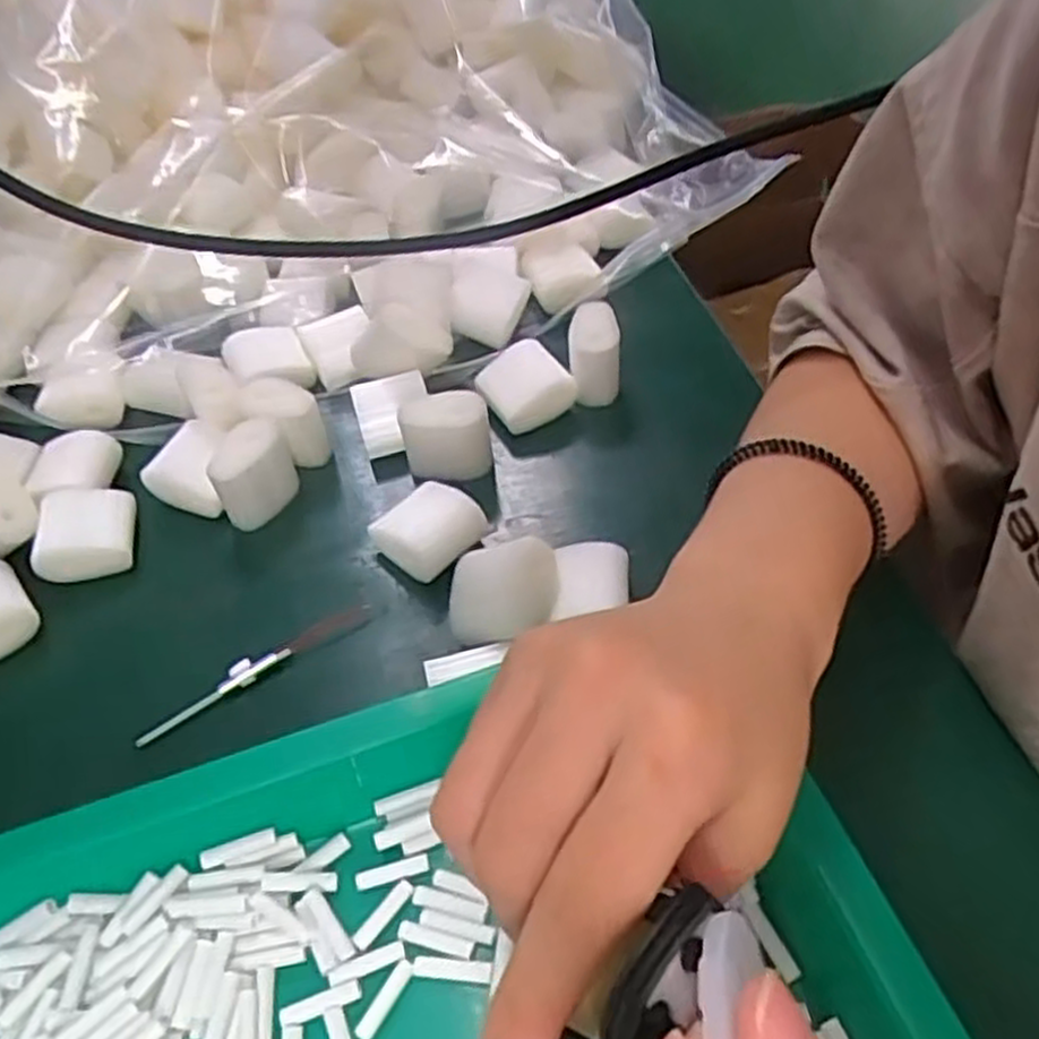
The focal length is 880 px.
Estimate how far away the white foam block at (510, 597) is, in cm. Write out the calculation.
Edges: (503, 541), (503, 643)
Physical size parallel to the image plane ≈ 3.7 cm
Size in the image = 643 - 541 = 102 px
Depth = focal length * physical size / size in the image = 880 * 3.7 / 102 = 31.9 cm
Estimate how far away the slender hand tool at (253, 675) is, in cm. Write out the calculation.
Edges: (135, 739), (369, 607)
Physical size parallel to the image plane ≈ 9.9 cm
Size in the image = sqrt((369 - 135)^2 + (739 - 607)^2) = 269 px
Depth = focal length * physical size / size in the image = 880 * 9.9 / 269 = 32.4 cm
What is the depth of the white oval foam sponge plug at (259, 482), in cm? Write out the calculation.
Edges: (233, 428), (275, 517)
Physical size parallel to the image plane ≈ 4.2 cm
Size in the image = sqrt((275 - 233)^2 + (517 - 428)^2) = 98 px
Depth = focal length * physical size / size in the image = 880 * 4.2 / 98 = 37.7 cm
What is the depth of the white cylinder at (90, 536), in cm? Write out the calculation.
Edges: (33, 539), (135, 539)
Physical size parallel to the image plane ≈ 4.2 cm
Size in the image = 135 - 33 = 102 px
Depth = focal length * physical size / size in the image = 880 * 4.2 / 102 = 36.2 cm
